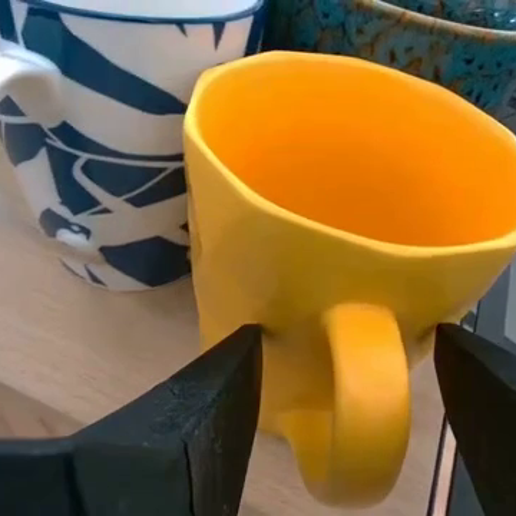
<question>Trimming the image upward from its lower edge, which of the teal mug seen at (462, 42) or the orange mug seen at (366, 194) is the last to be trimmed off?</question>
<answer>The teal mug</answer>
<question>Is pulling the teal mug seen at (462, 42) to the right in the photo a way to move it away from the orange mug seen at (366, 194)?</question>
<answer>Yes</answer>
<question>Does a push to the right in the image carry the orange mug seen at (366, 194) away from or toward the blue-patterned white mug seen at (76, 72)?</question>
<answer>Away from</answer>
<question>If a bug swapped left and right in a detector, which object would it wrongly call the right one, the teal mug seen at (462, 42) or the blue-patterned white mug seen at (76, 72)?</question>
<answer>The blue-patterned white mug</answer>
